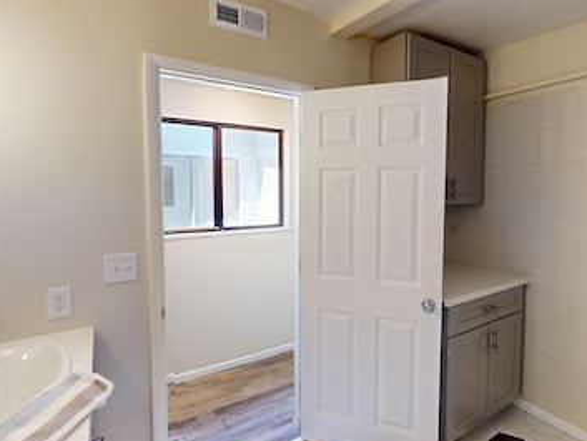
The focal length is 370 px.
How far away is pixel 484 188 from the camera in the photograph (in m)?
2.46

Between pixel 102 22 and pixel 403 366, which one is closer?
pixel 102 22

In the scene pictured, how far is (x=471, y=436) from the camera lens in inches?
82.8

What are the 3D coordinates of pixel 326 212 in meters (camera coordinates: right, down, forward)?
(0.18, -0.05, 1.94)

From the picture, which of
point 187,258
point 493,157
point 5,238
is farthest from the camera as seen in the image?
point 187,258

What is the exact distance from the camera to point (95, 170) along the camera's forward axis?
152cm

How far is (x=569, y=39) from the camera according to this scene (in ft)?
6.47

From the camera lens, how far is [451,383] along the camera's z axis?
73.8 inches

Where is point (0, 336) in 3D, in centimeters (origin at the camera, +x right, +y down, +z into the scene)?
(-104, 41, 141)

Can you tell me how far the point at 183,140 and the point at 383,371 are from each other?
7.14 ft

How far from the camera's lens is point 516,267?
231cm

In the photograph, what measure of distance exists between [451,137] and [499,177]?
1.55ft

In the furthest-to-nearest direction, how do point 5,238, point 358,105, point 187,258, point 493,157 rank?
point 187,258 → point 493,157 → point 358,105 → point 5,238

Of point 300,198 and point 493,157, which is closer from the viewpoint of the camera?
point 300,198

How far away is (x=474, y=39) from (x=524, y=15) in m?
0.34

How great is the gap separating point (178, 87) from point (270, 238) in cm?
140

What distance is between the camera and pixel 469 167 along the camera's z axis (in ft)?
7.66

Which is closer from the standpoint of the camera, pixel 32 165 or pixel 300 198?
pixel 32 165

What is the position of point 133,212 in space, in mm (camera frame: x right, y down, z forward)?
(-671, -40, 1620)

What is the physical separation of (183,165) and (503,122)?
2.33 m

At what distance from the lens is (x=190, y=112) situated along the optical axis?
113 inches

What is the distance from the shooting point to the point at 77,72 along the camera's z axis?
1466 mm

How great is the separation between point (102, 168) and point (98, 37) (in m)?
0.52
